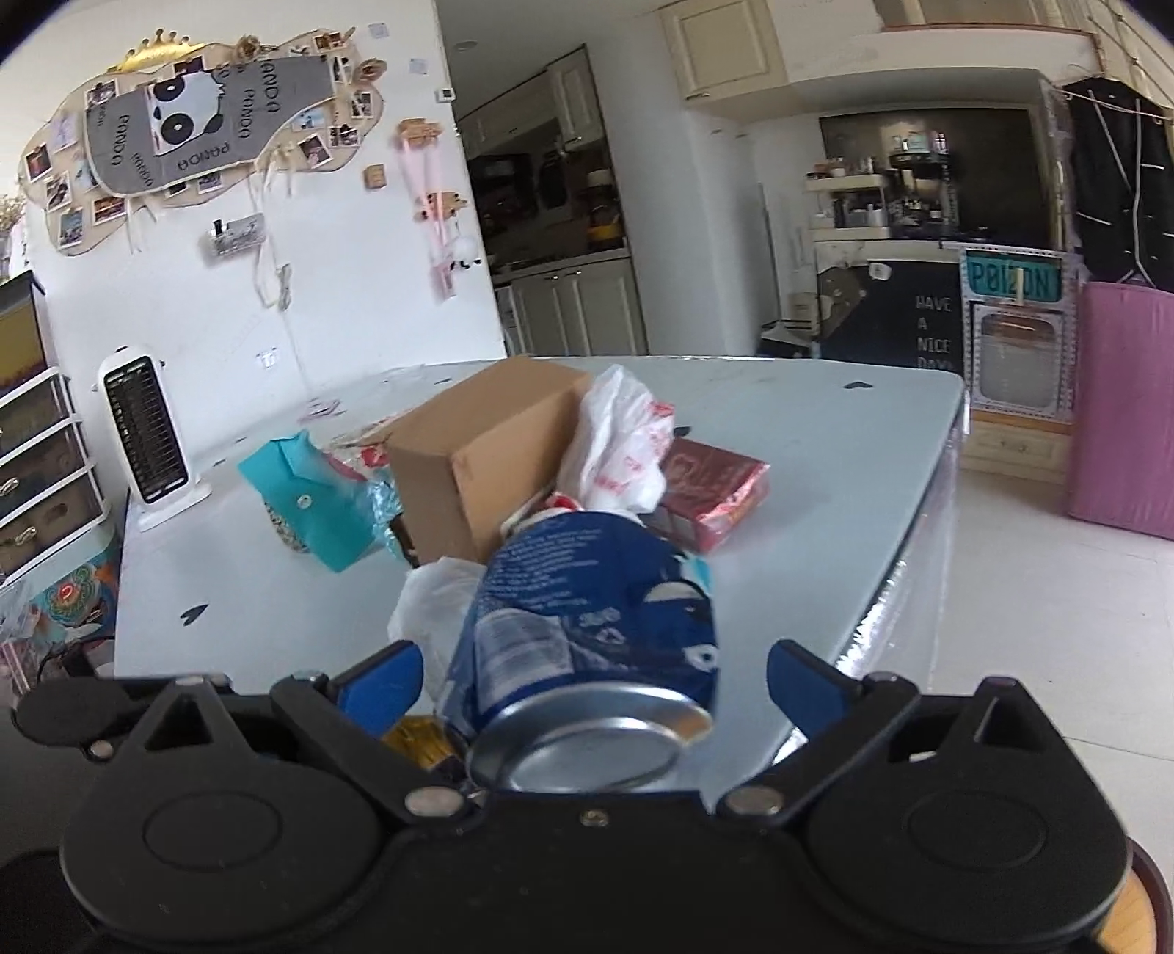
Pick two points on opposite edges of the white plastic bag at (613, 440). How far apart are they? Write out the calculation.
True size ≈ 4.5 cm
Edges: (576, 429), (662, 456)
Size in pixels = √((662 − 576)² + (456 − 429)²) = 90 px
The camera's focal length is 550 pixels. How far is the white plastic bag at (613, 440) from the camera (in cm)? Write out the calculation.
Distance from the camera = focal length × true size / size in pixels = 550 × 4.5 / 90 = 27.5 cm
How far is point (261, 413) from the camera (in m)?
1.045
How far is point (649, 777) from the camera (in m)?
0.116
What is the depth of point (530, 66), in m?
2.004
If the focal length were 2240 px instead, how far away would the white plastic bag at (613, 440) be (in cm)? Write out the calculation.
Distance from the camera = focal length × true size / size in pixels = 2240 × 4.5 / 90 = 112.0 cm
